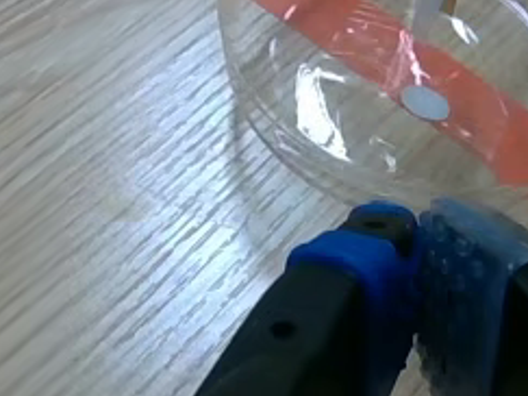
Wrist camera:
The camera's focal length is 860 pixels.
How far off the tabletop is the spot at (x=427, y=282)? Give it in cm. 2.9 centimetres
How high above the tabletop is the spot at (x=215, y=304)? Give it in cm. 0.0 centimetres
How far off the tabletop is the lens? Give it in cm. 15.7 centimetres
